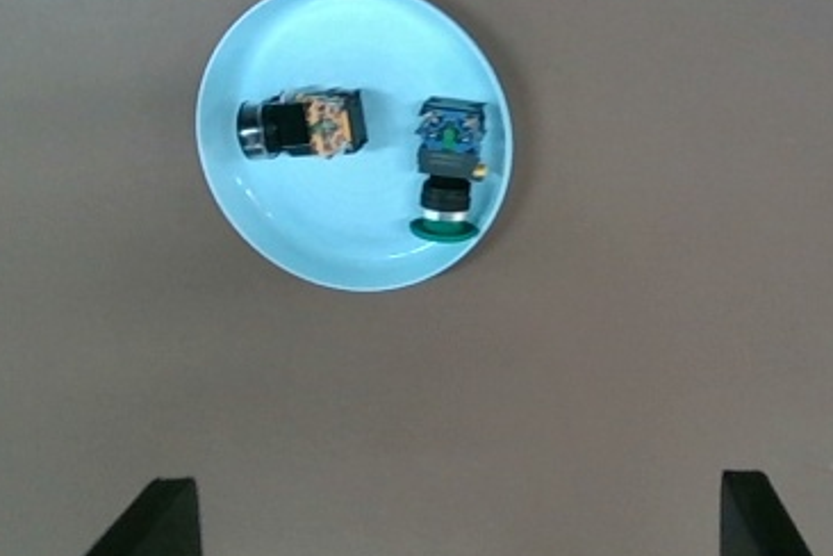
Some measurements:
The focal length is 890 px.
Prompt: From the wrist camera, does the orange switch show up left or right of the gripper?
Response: left

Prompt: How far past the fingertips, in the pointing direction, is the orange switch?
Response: 33.5cm

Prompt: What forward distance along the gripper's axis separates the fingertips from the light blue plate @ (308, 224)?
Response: 37.0cm

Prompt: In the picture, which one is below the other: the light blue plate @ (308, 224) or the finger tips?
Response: the finger tips

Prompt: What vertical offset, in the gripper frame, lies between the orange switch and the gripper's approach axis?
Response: up: 5.1cm

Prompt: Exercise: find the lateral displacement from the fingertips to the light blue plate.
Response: left: 11.9cm

